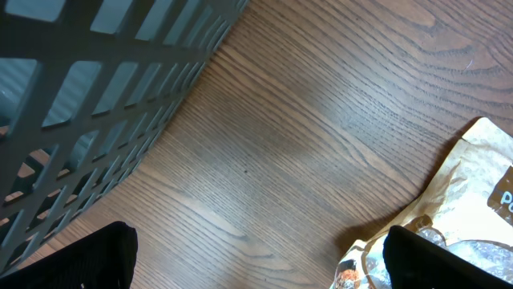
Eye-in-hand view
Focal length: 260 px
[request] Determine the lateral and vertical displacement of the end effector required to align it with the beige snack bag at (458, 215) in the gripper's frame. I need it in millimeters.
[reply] Move 182 millimeters right and 86 millimeters down.
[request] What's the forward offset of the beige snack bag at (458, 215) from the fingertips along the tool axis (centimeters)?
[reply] 11.0 centimeters in the pointing direction.
